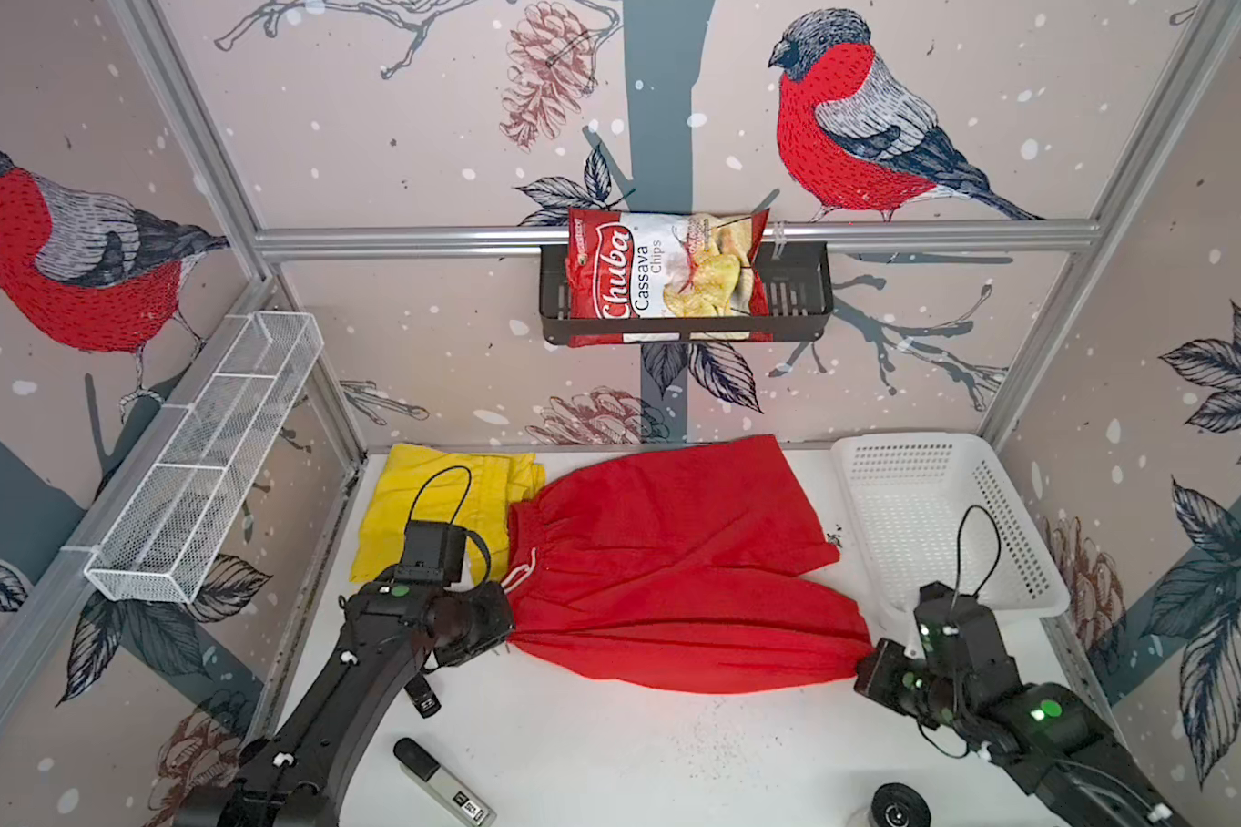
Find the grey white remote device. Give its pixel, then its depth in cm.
(468, 808), 79.8 cm
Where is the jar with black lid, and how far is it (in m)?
(895, 817), 0.713 m
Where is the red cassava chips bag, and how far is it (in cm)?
(623, 266), 90.9 cm
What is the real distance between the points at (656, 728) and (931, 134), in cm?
88.4
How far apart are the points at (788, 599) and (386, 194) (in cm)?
79.6
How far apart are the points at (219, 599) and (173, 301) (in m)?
0.391
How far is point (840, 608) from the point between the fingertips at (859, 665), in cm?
13.7
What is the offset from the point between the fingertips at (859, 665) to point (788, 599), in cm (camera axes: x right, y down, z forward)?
-6.0, -6.3, 11.5
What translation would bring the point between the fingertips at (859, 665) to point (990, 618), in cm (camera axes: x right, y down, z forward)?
4.5, -9.4, -21.4
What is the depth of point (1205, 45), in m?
0.777
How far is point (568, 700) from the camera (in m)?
0.912
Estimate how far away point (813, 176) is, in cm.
93.3
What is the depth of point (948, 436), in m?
1.121
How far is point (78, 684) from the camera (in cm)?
67.2
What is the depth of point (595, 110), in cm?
86.9
